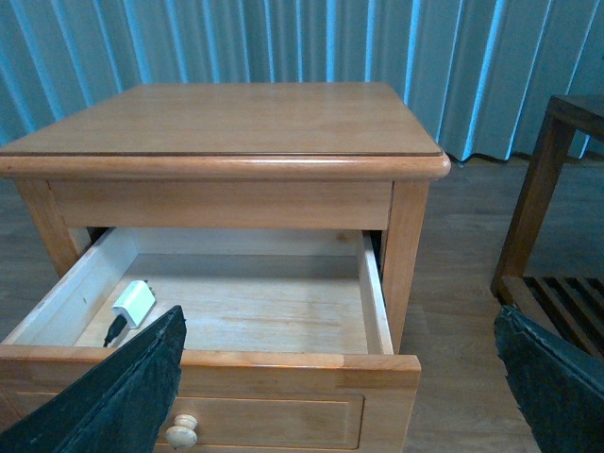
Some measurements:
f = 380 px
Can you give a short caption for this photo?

Wooden furniture with its drawer pulled open

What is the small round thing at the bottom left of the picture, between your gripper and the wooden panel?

A drawer knob

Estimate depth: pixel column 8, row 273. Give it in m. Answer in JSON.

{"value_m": 1.010}

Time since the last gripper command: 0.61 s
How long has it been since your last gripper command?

It has been 0.61 s since my last gripper command.

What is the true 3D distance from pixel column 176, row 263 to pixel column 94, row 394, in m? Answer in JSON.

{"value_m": 0.507}

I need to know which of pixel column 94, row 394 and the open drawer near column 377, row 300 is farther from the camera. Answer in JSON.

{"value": "open drawer near column 377, row 300"}

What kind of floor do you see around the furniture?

Brown, wood-look floor

